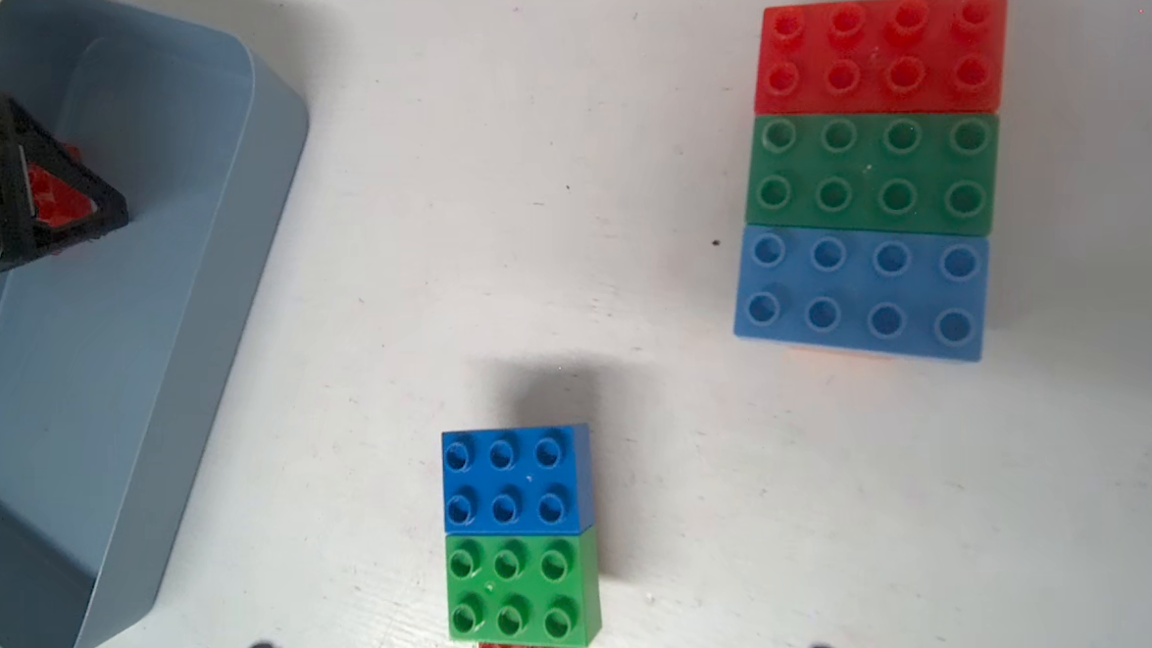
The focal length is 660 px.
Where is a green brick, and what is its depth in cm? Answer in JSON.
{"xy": [838, 171], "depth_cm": 19.0}
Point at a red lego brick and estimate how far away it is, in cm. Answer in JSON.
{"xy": [897, 52], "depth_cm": 19.0}
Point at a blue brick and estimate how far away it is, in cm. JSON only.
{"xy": [831, 289], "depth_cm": 18.7}
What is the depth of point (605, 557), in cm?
24.1
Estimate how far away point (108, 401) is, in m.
0.333
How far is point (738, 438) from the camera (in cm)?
22.9
